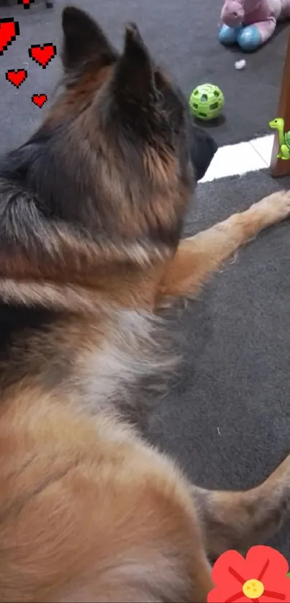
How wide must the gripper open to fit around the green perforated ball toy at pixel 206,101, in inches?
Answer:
3.5 in.
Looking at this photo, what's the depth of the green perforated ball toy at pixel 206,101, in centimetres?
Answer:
239.7 cm.
